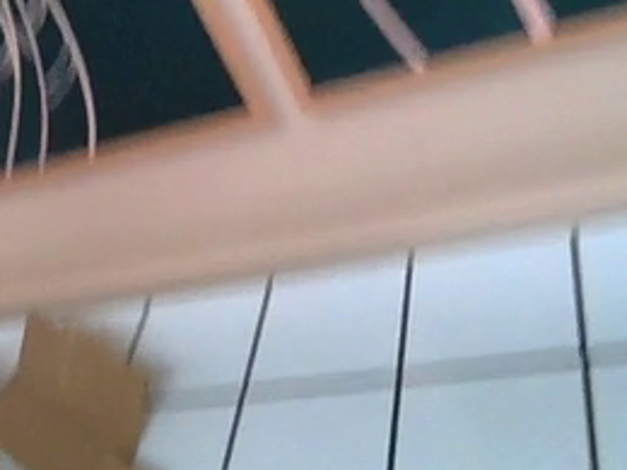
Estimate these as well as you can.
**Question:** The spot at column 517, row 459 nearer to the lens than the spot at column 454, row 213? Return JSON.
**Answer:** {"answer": true}

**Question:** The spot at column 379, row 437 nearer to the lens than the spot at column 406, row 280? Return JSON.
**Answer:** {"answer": true}

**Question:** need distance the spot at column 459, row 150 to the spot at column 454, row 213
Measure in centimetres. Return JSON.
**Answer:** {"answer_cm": 4.5}

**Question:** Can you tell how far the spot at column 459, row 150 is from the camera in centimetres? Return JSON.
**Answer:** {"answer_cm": 62.8}

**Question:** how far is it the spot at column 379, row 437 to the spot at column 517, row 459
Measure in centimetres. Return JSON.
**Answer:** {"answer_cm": 7.5}

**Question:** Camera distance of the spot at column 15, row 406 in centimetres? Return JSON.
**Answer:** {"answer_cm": 67.9}

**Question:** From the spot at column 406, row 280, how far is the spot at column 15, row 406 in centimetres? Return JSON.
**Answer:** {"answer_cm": 29.2}

